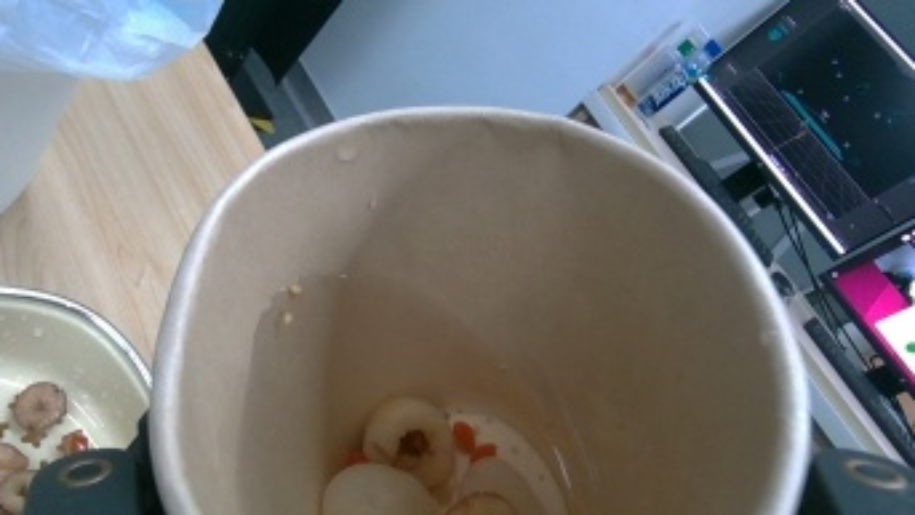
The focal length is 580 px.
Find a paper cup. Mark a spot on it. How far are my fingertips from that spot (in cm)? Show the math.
Where the fingertips would meet: at (436, 353), depth ~ 11.2 cm
Paper cup: at (481, 268), depth ~ 12.0 cm
Ahead = object depth - fingertip depth = 12.0 - 11.2 = 0.8 cm
Right of the fingertips ~ 1.0 cm
Down from the fingertips ~ -1.7 cm
Straight-line distance = sqrt(ahead**2 + right**2 + down**2) = sqrt(0.8**2 + 1.0**2 + (-1.7)**2) = 2.1 cm
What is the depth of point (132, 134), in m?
0.45
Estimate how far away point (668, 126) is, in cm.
148.0
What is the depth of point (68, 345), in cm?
20.0
